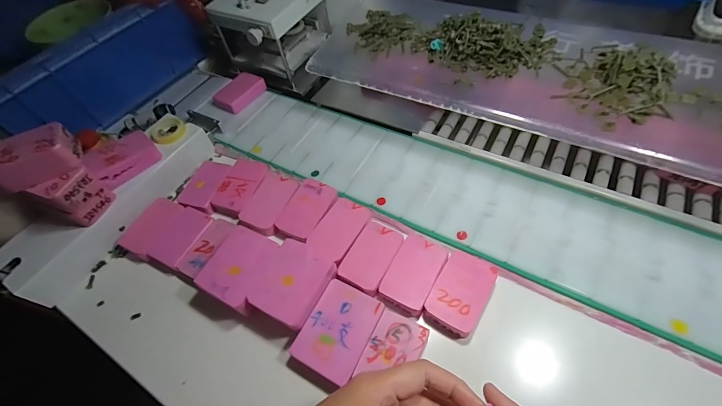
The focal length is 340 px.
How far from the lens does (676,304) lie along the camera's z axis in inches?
11.74

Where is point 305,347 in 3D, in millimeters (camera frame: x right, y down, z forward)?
(-49, 126, 294)

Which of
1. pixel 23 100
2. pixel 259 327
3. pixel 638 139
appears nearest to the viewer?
pixel 259 327

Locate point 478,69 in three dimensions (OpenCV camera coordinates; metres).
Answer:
(0.121, -0.138, 0.350)

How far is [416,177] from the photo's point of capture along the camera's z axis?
0.401 meters

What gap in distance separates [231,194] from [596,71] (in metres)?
0.407

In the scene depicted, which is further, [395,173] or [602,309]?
[395,173]

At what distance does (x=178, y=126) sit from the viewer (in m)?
0.432

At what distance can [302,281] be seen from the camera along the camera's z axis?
31.0 centimetres

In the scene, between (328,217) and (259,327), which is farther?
(328,217)

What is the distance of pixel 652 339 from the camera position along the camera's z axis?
0.962 feet

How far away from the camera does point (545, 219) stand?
1.160 feet

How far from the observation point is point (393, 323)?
302 millimetres

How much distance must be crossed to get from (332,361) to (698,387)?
25.38 inches

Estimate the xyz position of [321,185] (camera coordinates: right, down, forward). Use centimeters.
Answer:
(-4.6, -2.1, 39.3)

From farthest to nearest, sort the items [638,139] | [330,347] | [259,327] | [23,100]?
[23,100] > [638,139] > [259,327] > [330,347]

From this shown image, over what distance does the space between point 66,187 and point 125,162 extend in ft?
0.212

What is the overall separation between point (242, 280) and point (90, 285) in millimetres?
199

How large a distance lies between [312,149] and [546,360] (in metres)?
0.645

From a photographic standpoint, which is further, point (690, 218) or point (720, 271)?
point (690, 218)

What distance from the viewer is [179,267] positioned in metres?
0.357

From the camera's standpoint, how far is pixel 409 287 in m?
0.318

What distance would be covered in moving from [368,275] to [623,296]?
9.12 inches
